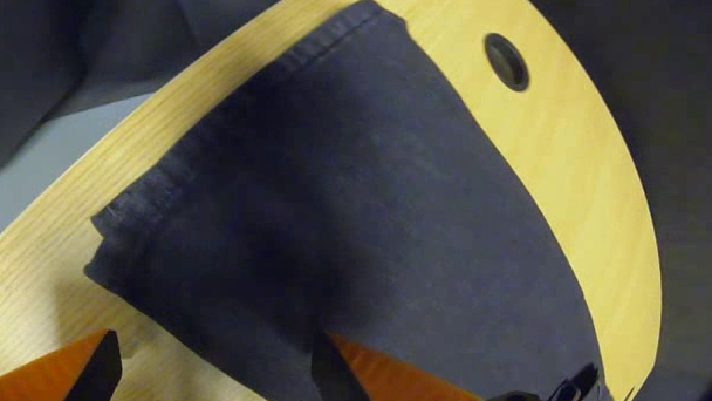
distance from the jeans near <360, 221> to point <239, 263>? (in centimetres) Reply in plain English. -> A straight line from the jeans near <360, 221> to point <239, 263> would be 6.8 centimeters long.
depth from camera for the jeans near <360, 221>
(in centimetres) Reply in plain English. -> The range from the camera to the jeans near <360, 221> is 20.0 centimeters.
Measured from the camera, is point <336, 83> farther than point <237, 345>? -> yep
